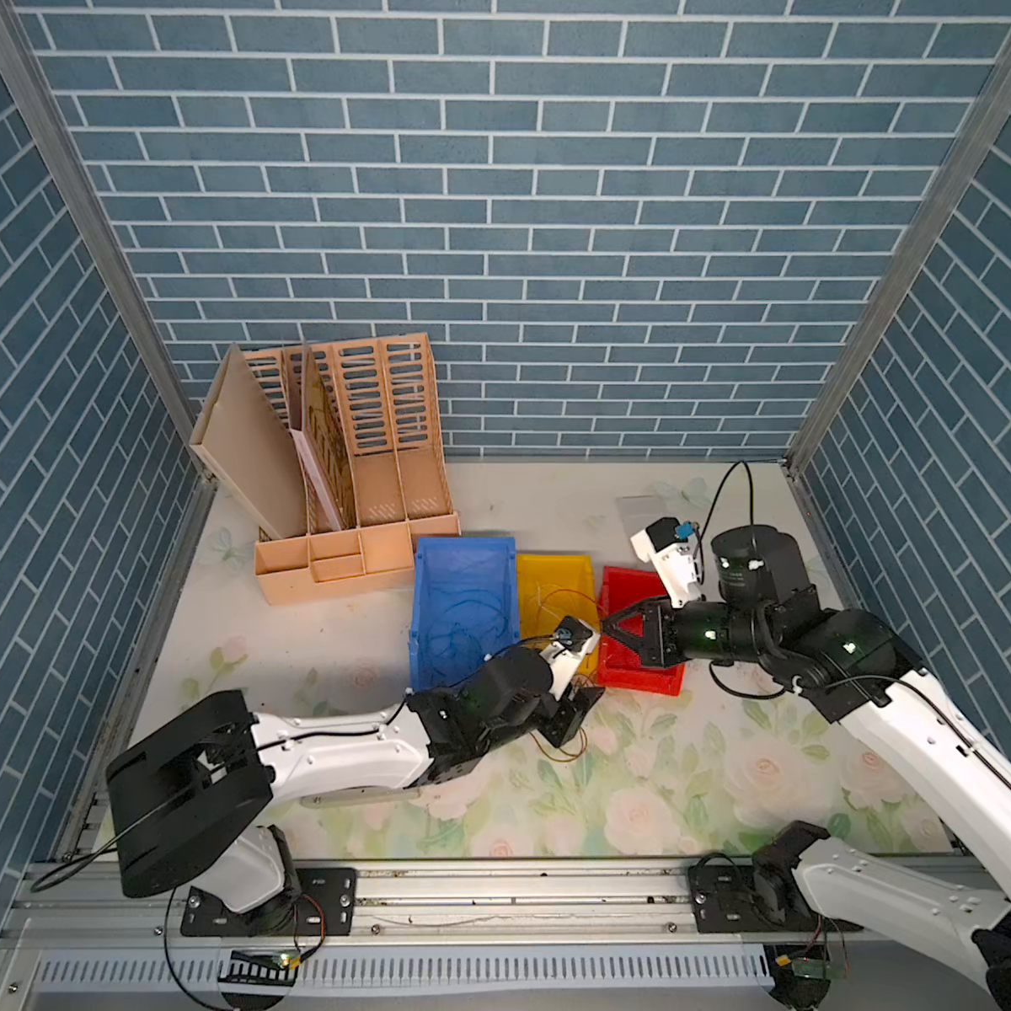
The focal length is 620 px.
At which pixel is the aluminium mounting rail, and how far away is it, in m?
(427, 934), 0.737 m
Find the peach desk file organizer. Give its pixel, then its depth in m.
(380, 401), 1.116 m
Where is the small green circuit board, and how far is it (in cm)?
(815, 969), 71.7 cm
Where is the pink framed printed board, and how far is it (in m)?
(317, 441), 0.904 m
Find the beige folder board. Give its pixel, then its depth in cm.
(240, 427), 99.0 cm
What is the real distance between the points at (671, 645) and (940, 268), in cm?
73.1
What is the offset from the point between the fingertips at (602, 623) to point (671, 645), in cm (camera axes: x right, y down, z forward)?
5.0, 0.7, -9.1
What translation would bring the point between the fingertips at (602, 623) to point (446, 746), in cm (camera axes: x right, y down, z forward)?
-17.2, 10.1, -10.7
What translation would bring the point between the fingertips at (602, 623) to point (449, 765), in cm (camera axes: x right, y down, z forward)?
-16.9, 12.0, -10.4
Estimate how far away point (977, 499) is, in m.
0.825
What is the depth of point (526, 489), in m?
1.205
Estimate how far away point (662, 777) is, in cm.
85.2
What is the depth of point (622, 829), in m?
0.815
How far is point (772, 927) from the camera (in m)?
0.725
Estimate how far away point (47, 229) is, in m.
0.822
